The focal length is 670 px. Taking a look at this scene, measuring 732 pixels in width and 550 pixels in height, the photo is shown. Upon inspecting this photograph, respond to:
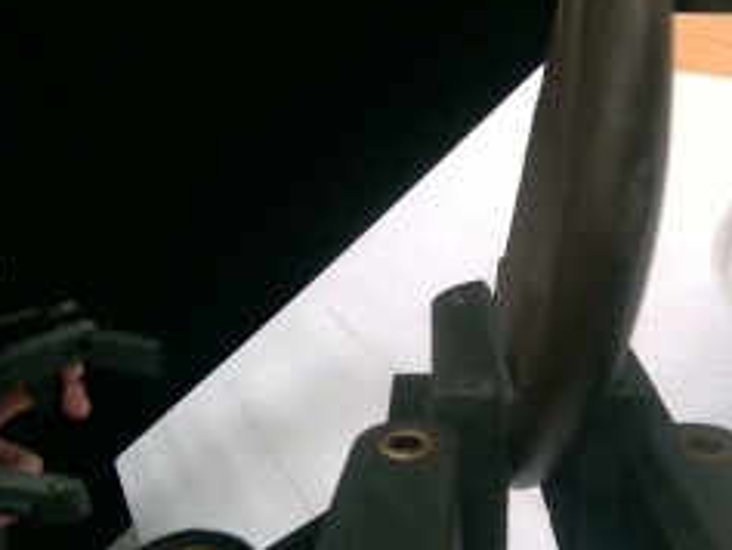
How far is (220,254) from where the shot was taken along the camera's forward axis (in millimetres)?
1174

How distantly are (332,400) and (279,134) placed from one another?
77.3cm

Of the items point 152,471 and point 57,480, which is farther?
point 152,471

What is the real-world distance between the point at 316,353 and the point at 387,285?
7.3 cm

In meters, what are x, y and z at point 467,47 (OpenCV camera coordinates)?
(0.193, -0.423, 1.255)

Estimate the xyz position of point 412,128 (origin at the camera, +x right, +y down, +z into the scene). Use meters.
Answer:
(0.090, -0.271, 1.254)

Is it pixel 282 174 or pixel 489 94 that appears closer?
pixel 282 174

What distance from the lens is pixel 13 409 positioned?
425 mm

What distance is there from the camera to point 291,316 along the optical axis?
555 millimetres

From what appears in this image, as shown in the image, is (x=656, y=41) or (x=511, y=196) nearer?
(x=656, y=41)

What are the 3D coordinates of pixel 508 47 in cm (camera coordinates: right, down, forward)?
(27.8, -44.0, 129.8)

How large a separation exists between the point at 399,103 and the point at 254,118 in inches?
10.52

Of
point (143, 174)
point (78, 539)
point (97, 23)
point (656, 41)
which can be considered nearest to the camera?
point (656, 41)

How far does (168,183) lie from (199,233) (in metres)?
0.095

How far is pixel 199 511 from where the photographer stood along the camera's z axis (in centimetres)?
45.1

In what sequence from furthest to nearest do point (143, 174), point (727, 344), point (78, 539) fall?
point (78, 539) → point (143, 174) → point (727, 344)

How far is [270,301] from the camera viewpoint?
123.9cm

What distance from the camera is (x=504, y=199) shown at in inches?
19.39

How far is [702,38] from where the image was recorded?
20.41 inches

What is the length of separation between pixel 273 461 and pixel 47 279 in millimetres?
767

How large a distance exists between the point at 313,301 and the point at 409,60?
77.9 cm

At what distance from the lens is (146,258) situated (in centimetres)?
112.5

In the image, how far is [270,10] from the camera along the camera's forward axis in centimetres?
107.7
